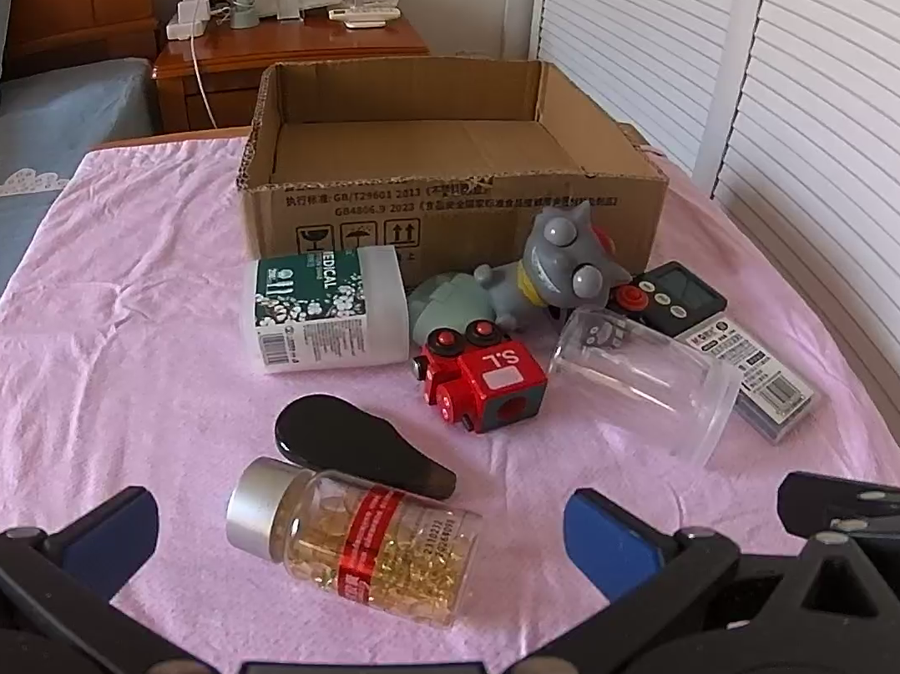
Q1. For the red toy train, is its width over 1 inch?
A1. yes

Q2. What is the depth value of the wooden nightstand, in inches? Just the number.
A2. 37.4

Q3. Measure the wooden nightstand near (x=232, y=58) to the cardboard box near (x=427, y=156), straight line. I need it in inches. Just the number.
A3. 25.0

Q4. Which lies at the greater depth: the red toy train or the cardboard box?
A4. cardboard box

